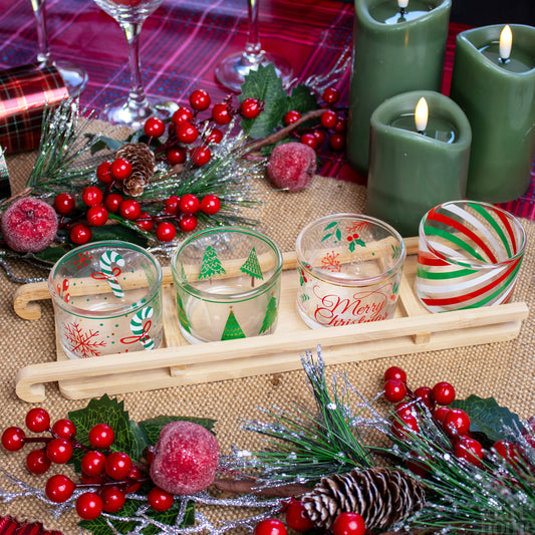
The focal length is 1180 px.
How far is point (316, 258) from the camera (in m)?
0.771
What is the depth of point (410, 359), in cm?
74.5
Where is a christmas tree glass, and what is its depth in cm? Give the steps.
Location: (227, 284)
Edge pixels: (210, 340), (243, 228)
Span in pixels = √((243 - 210)² + (340 - 228)²) = 117 px
Physical span ≈ 7.3 cm
Depth = focal length × physical span / span in pixels = 1180 × 7.3 / 117 = 73.6 cm
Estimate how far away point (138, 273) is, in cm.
75.1
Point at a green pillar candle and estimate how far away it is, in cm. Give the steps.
Location: (497, 110)
Edge pixels: (493, 26), (501, 201)
Span in pixels = √((501 - 493)² + (201 - 26)²) = 175 px
Physical span ≈ 12.0 cm
Depth = focal length × physical span / span in pixels = 1180 × 12.0 / 175 = 80.9 cm
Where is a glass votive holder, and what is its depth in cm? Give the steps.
Location: (106, 299)
Edge pixels: (106, 353), (107, 241)
Span in pixels = √((107 - 106)² + (353 - 241)²) = 112 px
Physical span ≈ 7.0 cm
Depth = focal length × physical span / span in pixels = 1180 × 7.0 / 112 = 73.8 cm
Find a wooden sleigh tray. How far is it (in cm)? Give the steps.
Location: (267, 346)
Edge pixels: (18, 374), (524, 314)
Span in pixels = √((524 - 18)² + (374 - 314)²) = 510 px
Physical span ≈ 31.3 cm
Depth = focal length × physical span / span in pixels = 1180 × 31.3 / 510 = 72.4 cm
